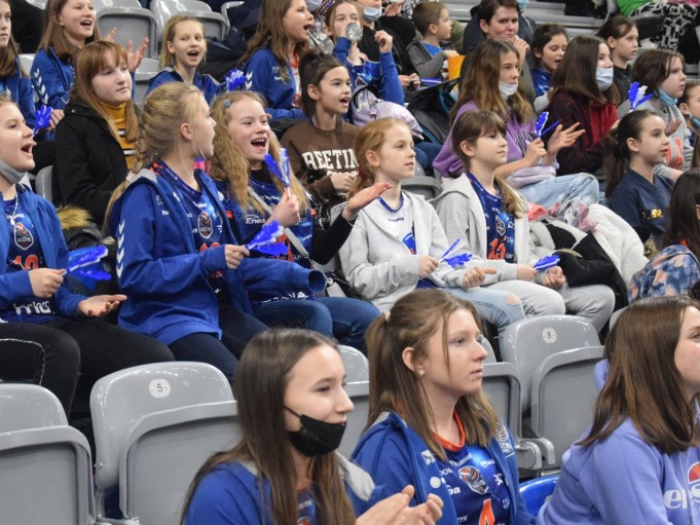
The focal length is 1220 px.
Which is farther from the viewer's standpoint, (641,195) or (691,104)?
(691,104)

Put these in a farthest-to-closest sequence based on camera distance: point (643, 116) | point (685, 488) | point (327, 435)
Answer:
1. point (643, 116)
2. point (685, 488)
3. point (327, 435)

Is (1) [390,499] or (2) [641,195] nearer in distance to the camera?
(1) [390,499]

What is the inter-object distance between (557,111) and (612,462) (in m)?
4.00

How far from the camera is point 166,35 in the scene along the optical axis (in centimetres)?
592

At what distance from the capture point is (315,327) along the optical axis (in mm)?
4356

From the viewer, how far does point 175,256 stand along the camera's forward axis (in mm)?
4026

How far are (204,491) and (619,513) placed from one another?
105 cm

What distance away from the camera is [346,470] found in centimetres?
249

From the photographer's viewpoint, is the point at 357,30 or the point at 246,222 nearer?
the point at 246,222

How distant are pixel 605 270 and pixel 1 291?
8.90 feet

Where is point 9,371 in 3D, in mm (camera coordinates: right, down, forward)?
(-1023, 328, 3675)

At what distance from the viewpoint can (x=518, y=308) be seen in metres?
4.84

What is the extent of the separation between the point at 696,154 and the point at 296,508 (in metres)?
4.44

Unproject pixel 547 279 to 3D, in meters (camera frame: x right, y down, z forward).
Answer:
(0.85, 0.08, 5.24)

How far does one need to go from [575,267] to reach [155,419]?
260 cm

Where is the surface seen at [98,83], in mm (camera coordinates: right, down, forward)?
(-1030, -731, 4997)

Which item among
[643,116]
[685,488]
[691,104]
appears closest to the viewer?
[685,488]

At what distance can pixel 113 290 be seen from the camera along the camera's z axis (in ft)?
14.1

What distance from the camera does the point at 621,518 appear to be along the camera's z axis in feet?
9.12

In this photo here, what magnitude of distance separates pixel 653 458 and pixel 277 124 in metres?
3.30

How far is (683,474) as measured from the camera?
2936 mm

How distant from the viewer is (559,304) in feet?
16.6
